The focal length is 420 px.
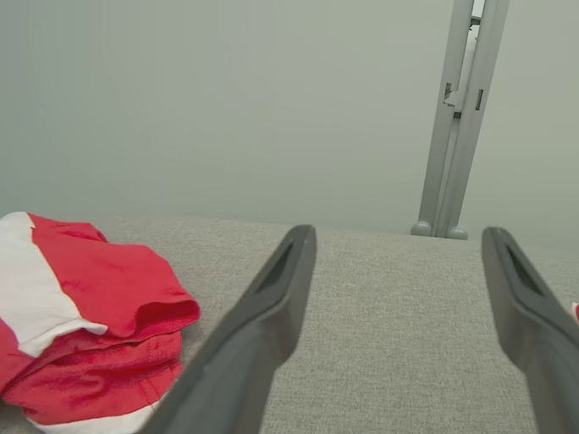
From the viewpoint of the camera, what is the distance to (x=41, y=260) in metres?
0.340

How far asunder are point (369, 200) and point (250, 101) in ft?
0.895

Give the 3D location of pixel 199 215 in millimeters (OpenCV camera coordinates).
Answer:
(-165, -4, 848)

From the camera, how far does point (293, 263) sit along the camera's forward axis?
0.093 meters

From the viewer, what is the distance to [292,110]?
28.86 inches

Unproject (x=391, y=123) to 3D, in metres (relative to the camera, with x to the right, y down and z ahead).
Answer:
(0.178, -0.165, 0.714)

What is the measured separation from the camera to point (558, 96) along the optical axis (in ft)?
2.070

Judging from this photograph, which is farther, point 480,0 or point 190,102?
point 190,102

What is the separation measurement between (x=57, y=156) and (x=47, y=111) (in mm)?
80

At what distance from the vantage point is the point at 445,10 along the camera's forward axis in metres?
0.621

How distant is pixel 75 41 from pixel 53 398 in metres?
0.654

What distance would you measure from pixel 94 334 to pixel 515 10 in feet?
2.254

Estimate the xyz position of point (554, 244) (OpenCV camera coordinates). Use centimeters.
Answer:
(53.1, 5.7, 75.1)

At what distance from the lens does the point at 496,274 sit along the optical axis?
0.084 meters

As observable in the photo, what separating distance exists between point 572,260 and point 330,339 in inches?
12.49

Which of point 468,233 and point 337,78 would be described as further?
point 468,233

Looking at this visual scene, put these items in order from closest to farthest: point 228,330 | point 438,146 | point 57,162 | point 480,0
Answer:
point 228,330
point 480,0
point 438,146
point 57,162

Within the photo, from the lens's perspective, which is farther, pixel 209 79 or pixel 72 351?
pixel 209 79

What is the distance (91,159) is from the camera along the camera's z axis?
83.1 cm

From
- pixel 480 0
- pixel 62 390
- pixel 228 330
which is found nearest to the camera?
pixel 228 330

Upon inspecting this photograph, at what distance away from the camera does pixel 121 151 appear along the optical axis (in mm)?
816

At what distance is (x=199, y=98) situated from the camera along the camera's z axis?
0.751 m

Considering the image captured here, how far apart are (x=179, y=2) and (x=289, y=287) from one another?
2.343ft
